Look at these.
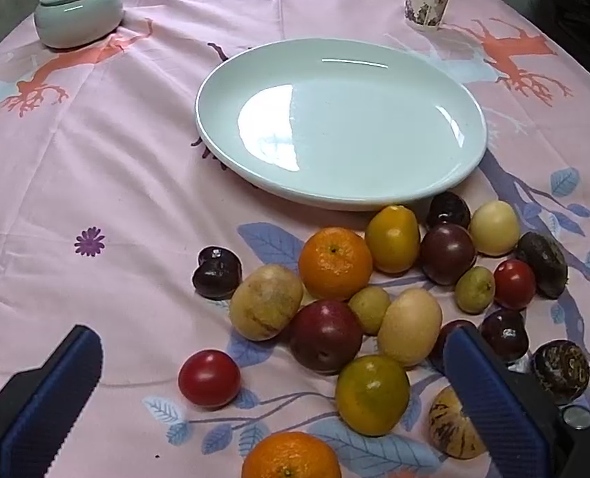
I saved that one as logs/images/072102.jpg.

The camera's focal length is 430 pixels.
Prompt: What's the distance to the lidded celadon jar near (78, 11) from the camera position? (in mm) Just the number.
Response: 467

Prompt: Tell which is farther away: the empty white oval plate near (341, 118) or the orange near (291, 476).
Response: empty white oval plate

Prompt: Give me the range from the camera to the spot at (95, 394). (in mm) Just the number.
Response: 216

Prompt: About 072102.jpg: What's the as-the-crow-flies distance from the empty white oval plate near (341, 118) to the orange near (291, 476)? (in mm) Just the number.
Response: 308

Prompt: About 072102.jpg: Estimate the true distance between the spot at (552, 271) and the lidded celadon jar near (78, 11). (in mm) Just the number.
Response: 616

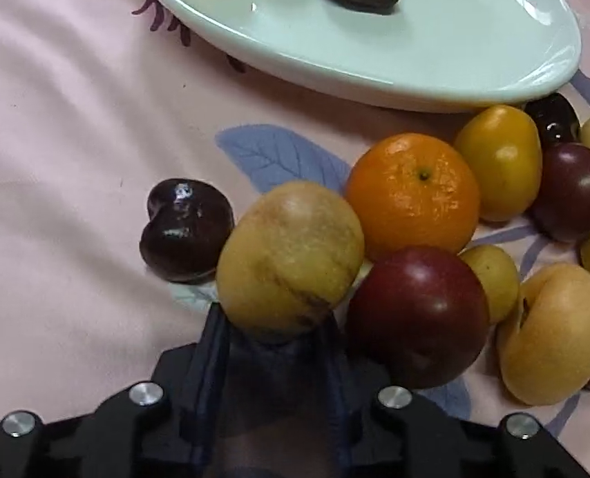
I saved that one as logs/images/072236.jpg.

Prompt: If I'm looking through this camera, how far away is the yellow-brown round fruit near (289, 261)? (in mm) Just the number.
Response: 94

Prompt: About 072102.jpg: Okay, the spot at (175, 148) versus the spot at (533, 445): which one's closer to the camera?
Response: spot at (533, 445)

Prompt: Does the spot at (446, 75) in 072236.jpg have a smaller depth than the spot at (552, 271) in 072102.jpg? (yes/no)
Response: yes

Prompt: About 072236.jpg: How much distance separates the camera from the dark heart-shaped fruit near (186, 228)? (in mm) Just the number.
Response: 119

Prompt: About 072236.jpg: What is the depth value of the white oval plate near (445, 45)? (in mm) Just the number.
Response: 197

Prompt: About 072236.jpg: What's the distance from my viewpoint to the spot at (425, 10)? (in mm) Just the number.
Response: 211

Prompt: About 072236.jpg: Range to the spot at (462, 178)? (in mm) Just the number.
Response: 126

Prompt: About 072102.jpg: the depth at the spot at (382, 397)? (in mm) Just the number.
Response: 194

